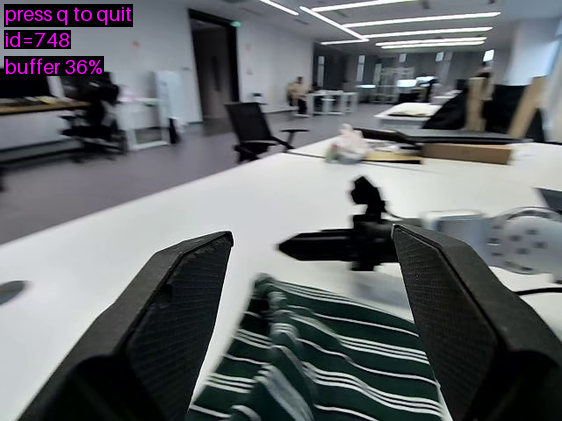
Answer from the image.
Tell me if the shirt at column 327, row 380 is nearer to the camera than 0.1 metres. No
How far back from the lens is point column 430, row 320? Its depth is about 0.073 metres.
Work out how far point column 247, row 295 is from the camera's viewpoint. The camera is 0.323 metres from point column 247, row 295.
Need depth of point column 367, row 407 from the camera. Point column 367, row 407 sits about 0.213 metres away.
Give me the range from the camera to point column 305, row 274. 0.362 metres or so.
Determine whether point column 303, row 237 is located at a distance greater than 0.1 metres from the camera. Yes
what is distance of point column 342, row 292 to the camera It's roughly 0.332 metres from the lens.
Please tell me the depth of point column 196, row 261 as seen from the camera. Its depth is about 0.074 metres.
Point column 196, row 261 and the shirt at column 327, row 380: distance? About 0.206 metres.
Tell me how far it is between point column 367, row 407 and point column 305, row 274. Best guess: 0.174 metres.
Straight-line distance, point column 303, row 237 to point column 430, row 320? Roughly 0.275 metres in a straight line.
